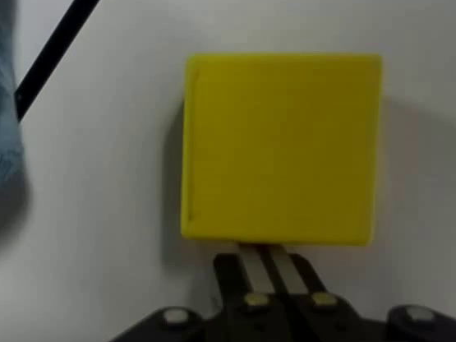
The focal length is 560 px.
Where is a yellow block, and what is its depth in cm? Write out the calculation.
Pixel: (281, 109)
Endpoints: (184, 144), (375, 151)
Size in the image = sqrt((375 - 184)^2 + (151 - 144)^2) = 191 px
Physical size ≈ 5.0 cm
Distance from the camera = focal length * physical size / size in the image = 560 * 5.0 / 191 = 14.7 cm
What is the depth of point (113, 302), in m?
0.206
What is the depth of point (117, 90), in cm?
19.9
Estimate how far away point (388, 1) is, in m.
0.186
